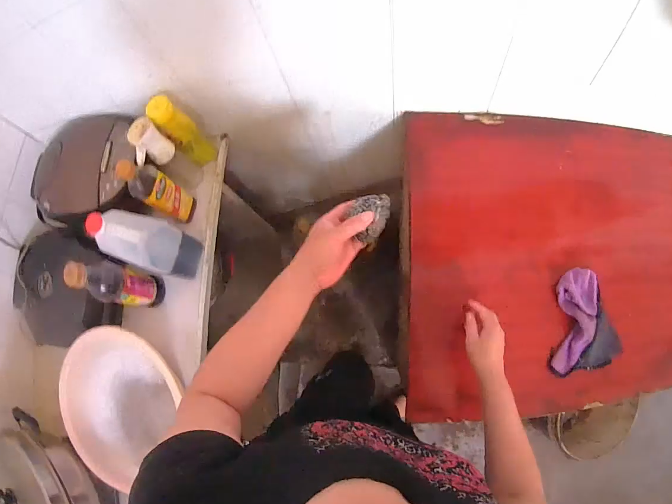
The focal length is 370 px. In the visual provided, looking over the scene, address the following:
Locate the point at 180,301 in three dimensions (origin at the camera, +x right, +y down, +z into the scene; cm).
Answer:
(-34.5, 11.5, 75.7)

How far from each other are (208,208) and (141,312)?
28.9 cm

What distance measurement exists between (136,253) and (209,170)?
1.002 feet

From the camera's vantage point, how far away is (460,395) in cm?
64.7

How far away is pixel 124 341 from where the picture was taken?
66.5 cm

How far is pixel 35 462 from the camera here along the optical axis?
44.3cm

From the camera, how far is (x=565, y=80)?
0.542 m

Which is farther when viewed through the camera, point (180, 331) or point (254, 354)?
point (180, 331)

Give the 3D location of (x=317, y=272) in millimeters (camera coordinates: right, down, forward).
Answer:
(-22, 24, 428)

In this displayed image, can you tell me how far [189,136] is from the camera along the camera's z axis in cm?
69.4

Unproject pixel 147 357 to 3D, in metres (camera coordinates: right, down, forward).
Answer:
(-0.395, 0.229, 0.675)

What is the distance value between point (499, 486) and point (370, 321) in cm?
102.4

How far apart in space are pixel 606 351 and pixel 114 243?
0.926 m

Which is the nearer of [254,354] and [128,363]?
[254,354]

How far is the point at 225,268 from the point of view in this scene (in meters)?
1.152

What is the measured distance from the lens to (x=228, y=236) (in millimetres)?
1089

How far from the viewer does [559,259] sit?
59.7 cm

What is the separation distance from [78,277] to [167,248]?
18.3cm

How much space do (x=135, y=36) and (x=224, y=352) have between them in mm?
521

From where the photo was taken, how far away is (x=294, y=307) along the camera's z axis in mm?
427
